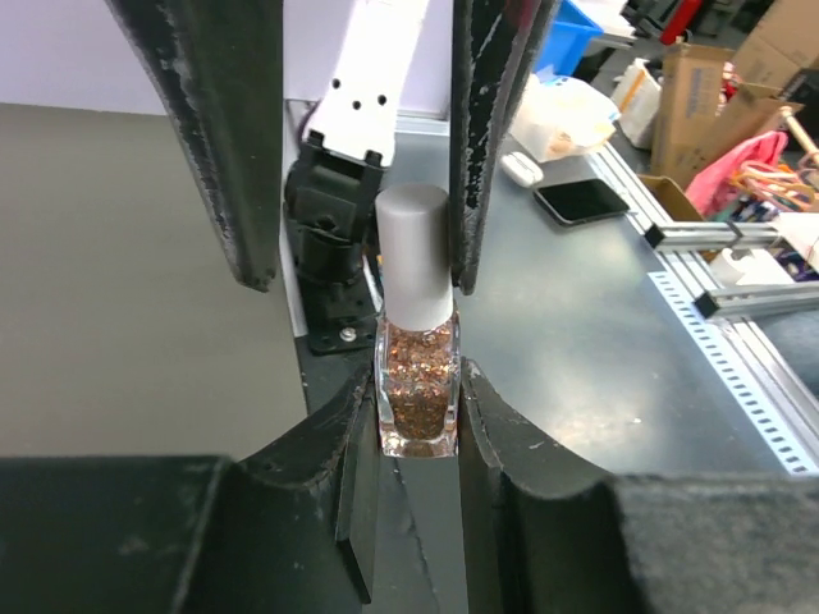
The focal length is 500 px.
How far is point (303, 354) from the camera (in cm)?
44.2
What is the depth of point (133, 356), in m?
0.40
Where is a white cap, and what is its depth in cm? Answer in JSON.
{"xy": [411, 211], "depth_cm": 9.8}
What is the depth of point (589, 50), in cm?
123.3
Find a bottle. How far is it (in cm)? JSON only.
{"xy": [419, 331], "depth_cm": 11.5}
